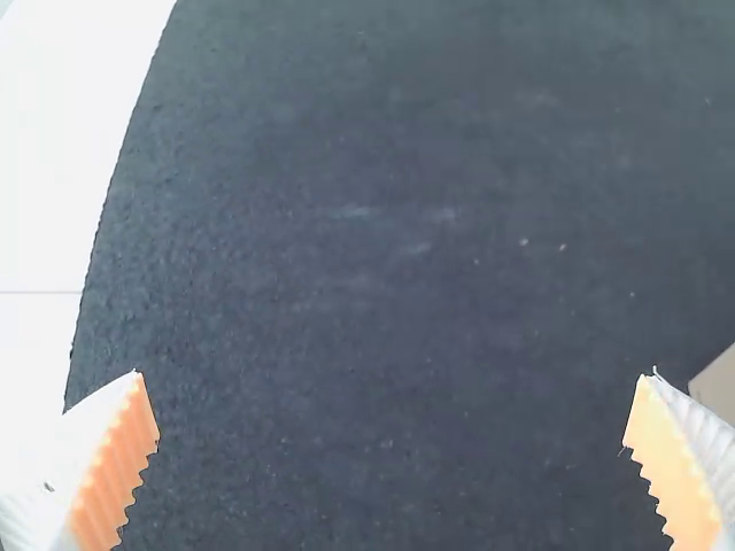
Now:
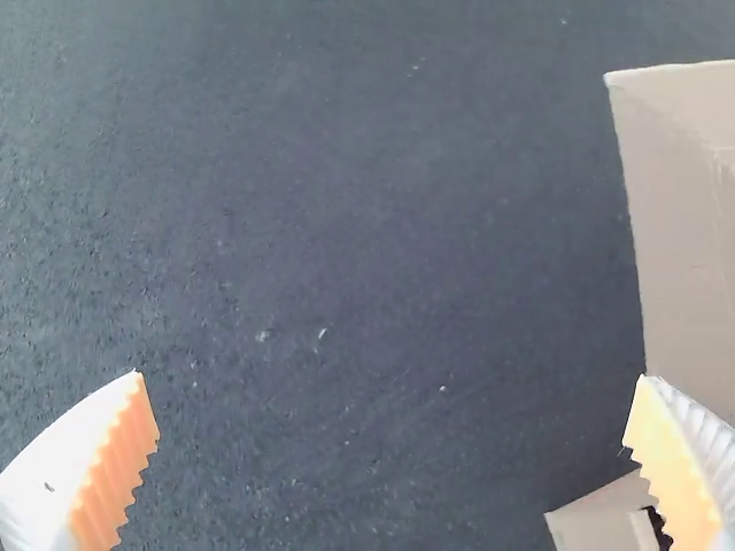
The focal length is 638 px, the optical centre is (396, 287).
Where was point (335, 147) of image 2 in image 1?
[572, 144]
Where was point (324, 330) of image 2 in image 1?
[563, 246]
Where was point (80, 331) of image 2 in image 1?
[390, 216]
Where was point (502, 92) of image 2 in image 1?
[671, 134]
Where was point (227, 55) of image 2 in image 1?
[499, 73]
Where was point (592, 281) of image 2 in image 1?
[720, 255]
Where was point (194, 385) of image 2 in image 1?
[475, 262]
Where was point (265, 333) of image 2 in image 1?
[526, 240]
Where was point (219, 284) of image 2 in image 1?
[497, 206]
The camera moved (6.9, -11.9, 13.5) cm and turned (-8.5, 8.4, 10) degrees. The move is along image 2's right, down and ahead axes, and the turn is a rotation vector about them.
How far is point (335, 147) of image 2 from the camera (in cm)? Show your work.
Match in image 1: (572, 144)
Lens distortion: too large to triangulate
Estimated depth ≈ 30.1 cm
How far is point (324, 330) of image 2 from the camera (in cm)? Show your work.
Match in image 1: (563, 246)
Lens distortion: small
Corrected for the turn = (563, 246) rotated by (8.5, -8.4, -10) degrees = (451, 132)
Parallax in y = 132 - 330 = -198 px
Pixels from centre = 132 - 287 = -155 px
Depth = (focal length · move down - pixels from centre · move ahead) / parallax = (638 · (-11.9) - (-155) · 13.5) / (-198) = (-7592.2 - (-2092.5)) / (-198) = -5499.7 / (-198) = 27.8 cm
